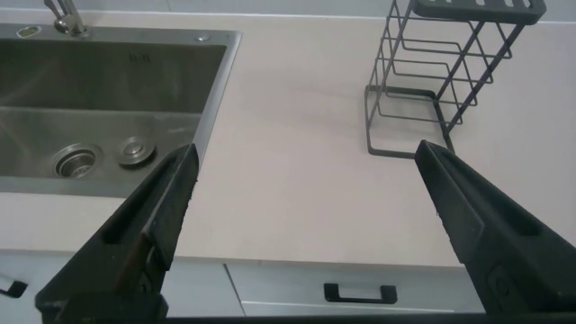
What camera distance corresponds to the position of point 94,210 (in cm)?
35.6

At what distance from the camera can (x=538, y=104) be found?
0.515 m

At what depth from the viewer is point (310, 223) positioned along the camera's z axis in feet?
1.143

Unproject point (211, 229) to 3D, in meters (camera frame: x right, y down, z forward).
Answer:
(-0.088, 0.073, 0.342)

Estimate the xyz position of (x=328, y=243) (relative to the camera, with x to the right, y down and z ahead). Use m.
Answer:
(0.048, 0.087, 0.333)

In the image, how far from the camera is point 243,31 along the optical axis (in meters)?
0.650

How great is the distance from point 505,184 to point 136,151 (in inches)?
26.36

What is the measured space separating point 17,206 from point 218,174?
245 mm

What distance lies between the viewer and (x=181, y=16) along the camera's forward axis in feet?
2.272

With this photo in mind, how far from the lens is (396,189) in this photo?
0.383 metres

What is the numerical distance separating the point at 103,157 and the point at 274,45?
0.445 metres

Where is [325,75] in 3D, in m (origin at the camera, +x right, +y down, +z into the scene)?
(0.072, -0.170, 0.545)

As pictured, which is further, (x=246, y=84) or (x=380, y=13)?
(x=380, y=13)

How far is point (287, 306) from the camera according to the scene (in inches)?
20.41

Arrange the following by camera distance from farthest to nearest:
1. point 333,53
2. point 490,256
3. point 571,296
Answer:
point 333,53, point 490,256, point 571,296

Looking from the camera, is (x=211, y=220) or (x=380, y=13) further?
(x=380, y=13)

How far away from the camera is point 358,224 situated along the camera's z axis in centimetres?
34.9

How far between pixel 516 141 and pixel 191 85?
628 millimetres

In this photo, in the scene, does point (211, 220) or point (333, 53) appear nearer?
point (211, 220)

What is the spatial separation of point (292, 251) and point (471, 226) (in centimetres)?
25.4

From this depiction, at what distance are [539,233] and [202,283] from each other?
1.355ft

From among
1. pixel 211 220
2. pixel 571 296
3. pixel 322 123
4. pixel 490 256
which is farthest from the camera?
pixel 322 123

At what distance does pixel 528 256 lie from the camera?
2.75 inches
